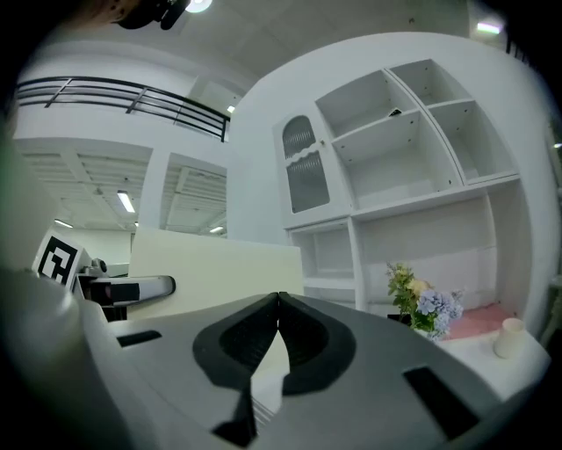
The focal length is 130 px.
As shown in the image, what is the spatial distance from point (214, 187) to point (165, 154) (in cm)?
140.6

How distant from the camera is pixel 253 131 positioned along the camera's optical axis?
52.76 inches

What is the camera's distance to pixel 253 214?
3.965ft

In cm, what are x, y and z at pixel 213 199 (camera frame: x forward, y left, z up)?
(298.4, 161.3, 64.0)

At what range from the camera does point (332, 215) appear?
462 mm

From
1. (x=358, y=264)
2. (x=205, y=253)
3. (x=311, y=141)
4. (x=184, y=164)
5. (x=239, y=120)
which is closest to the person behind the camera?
(x=205, y=253)

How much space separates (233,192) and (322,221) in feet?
4.34

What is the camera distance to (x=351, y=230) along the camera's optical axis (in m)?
0.43

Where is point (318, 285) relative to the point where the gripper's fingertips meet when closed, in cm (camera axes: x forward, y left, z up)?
(40.8, -16.3, -19.1)

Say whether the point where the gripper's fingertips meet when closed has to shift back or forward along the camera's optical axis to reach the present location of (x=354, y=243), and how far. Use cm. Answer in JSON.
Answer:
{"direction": "forward", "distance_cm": 31.4}

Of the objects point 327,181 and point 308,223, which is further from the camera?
point 308,223

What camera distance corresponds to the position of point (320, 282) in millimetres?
520

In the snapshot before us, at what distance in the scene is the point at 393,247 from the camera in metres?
0.50

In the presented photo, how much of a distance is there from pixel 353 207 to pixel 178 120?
2.54 m

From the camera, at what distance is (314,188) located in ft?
1.70

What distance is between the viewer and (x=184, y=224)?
4278mm

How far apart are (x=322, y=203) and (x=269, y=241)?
25.49 inches

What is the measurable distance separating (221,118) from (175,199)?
1.98m

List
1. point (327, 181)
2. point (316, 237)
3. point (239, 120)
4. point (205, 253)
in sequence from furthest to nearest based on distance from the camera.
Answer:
1. point (239, 120)
2. point (316, 237)
3. point (327, 181)
4. point (205, 253)

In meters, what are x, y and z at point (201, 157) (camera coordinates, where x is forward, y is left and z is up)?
(1.440, 1.007, 0.876)

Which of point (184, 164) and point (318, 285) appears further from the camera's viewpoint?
point (184, 164)

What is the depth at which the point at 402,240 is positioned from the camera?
475mm

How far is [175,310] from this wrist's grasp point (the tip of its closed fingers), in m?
0.14

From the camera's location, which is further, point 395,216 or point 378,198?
point 378,198

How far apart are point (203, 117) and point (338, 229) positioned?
2.69 m

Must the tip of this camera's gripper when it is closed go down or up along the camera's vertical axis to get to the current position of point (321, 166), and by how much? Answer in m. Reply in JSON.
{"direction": "up", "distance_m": 0.295}

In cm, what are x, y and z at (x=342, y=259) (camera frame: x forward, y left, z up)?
(64.9, -32.2, -17.4)
